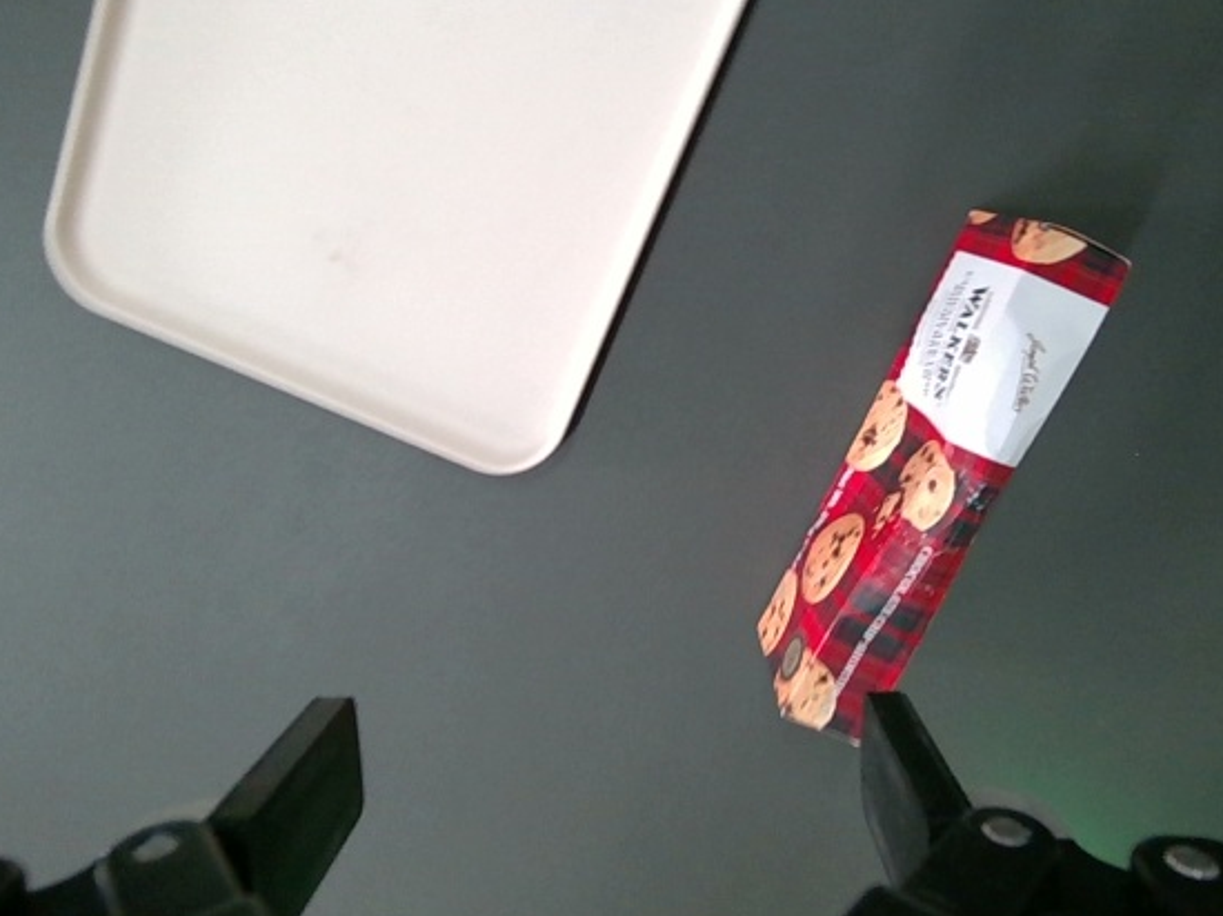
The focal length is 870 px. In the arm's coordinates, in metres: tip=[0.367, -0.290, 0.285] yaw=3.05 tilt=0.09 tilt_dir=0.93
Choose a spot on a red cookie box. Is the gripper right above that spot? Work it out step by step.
Red cookie box: pixel (1023, 296)
Going straight down, the gripper lands at: (665, 390)
Error right in the picture ≈ 0.145 m
Error up in the picture ≈ 0.054 m
Picture right, in the arm's axes = (cos(yaw), sin(yaw)) = (cos(3.05), sin(3.05)) = (-0.996, 0.091)
Picture up, in the arm's axes = (-sin(yaw), cos(yaw)) = (-0.091, -0.996)
Move = error right × picture right + error up × picture up = 0.145 × (-0.996, 0.091) + 0.054 × (-0.091, -0.996) = (-0.149, -0.041) m
New position = tip + move = (0.367, -0.290) + (-0.149, -0.041) = (0.218, -0.331) m
Length of the move = √((-0.149)² + (-0.041)²) = 0.155 m
Lined up (within 0.02 m)? 0.155 ≥ 0.02, so no
